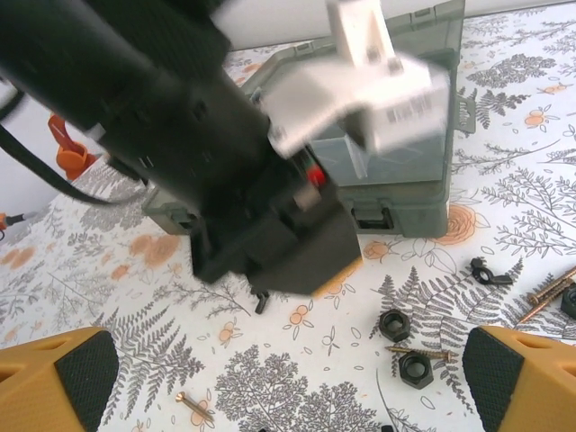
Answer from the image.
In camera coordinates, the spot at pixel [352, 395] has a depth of 21.6 centimeters.
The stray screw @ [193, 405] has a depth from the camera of 25.2 centimeters.
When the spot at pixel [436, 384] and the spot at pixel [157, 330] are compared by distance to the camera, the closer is the spot at pixel [436, 384].
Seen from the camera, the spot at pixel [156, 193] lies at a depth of 38.6 centimeters.
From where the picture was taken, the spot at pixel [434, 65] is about 34.2 centimeters away.
